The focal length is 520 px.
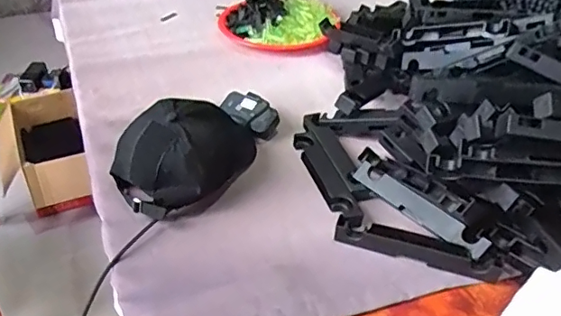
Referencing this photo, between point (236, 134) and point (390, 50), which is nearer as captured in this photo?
point (236, 134)

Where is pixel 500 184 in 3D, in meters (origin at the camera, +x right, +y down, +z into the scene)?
(0.264, 0.034, 0.672)

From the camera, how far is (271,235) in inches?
27.19

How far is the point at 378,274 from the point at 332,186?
0.505ft

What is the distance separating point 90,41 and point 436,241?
2.922 feet

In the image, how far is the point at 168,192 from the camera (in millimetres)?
696

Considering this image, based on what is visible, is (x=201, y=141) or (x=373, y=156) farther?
(x=373, y=156)

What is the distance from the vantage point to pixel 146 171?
69.9cm

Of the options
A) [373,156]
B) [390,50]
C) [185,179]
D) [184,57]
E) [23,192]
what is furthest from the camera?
[23,192]

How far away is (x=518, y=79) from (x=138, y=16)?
853 mm

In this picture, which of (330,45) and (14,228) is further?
(14,228)

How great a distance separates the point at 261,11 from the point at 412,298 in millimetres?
746

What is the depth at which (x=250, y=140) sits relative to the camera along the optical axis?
2.759 ft

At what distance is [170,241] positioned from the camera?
0.682 metres

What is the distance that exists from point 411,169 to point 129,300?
430mm

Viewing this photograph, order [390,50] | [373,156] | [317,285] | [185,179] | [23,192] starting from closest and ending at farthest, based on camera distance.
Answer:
[317,285], [185,179], [373,156], [390,50], [23,192]

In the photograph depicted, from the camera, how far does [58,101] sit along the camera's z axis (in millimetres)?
1767

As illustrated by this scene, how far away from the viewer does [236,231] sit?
0.700 metres

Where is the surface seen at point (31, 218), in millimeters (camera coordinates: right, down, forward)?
(-749, 178, 1485)

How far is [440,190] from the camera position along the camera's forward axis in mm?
711

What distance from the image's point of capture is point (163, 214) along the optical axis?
0.681 meters

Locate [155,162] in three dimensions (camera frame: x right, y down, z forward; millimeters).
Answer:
(-171, 6, 698)

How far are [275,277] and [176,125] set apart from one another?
0.244 meters
